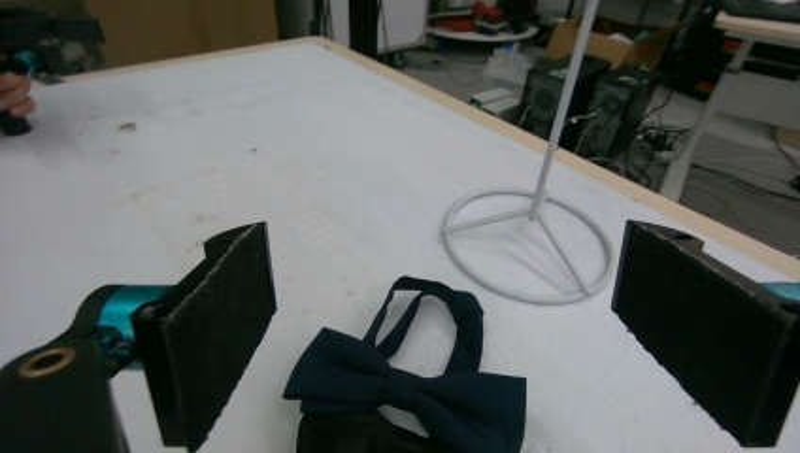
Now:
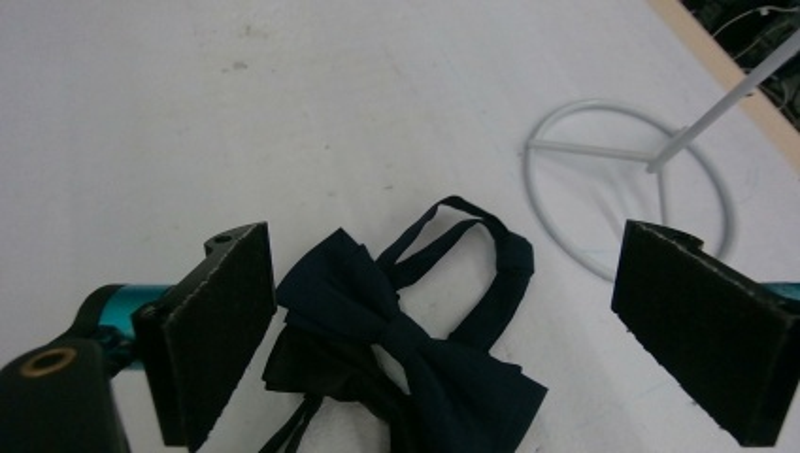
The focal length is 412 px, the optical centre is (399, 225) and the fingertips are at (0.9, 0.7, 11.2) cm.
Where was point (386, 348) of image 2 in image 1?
[392, 403]
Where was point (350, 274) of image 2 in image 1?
[343, 356]
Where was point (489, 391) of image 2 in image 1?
[488, 400]
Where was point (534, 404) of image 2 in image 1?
[522, 395]
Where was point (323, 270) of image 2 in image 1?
[321, 361]
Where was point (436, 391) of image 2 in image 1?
[446, 415]
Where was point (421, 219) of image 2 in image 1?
[383, 306]
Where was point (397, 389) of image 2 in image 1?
[413, 434]
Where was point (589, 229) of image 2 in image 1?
[512, 274]
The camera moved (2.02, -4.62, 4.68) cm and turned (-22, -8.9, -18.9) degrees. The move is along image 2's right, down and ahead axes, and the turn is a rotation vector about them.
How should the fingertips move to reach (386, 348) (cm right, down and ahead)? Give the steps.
Same point in image 1: (392, 403)
Lens distortion: small
Corrected for the turn = (392, 403) rotated by (22, 8.9, 18.9) degrees = (426, 237)
Parallax in y = 237 - 348 = -111 px
Pixels from centre = 237 - 225 = 12 px
Depth = (focal length * move down - pixels from centre * move ahead) / parallax = (412 * (-4.62) - 12 * 4.68) / (-111) = (-1903.44 - 56.16) / (-111) = -1959.6 / (-111) = 17.7 cm
Right of the camera = (x - centre x) * depth / focal length = (386 - 399) * 17.7 / 412 = -0.6 cm
Down from the camera = (y - centre y) * depth / focal length = (348 - 225) * 17.7 / 412 = 5.3 cm
Offset = (right, down, depth) - fingertips = (-0.6, 5.3, 17.7) - (0.9, 0.7, 11.2) = (-1.5, 4.6, 6.5) cm
Between the fingers? no
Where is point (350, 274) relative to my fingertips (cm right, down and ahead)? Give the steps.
Same point in image 1: (343, 356)
Lens distortion: small
Corrected for the turn = (343, 356) rotated by (22, 8.9, 18.9) degrees = (396, 182)
Parallax in y = 182 - 274 = -92 px
Pixels from centre = 182 - 225 = -43 px
Depth = (focal length * move down - pixels from centre * move ahead) / parallax = (412 * (-4.62) - (-43) * 4.68) / (-92) = (-1903.44 - (-201.24)) / (-92) = -1702.2 / (-92) = 18.5 cm
Right of the camera = (x - centre x) * depth / focal length = (350 - 399) * 18.5 / 412 = -2.2 cm
Down from the camera = (y - centre y) * depth / focal length = (274 - 225) * 18.5 / 412 = 2.2 cm
Offset = (right, down, depth) - fingertips = (-2.2, 2.2, 18.5) - (0.9, 0.7, 11.2) = (-3.1, 1.5, 7.3) cm
Between the fingers? no
